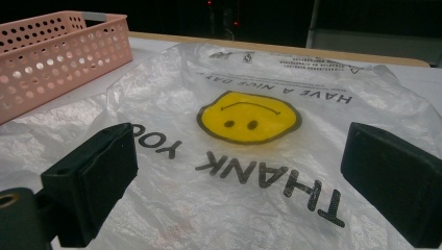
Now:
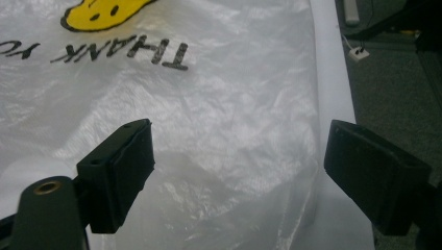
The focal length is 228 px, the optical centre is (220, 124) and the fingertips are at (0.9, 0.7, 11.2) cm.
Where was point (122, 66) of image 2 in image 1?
[279, 204]
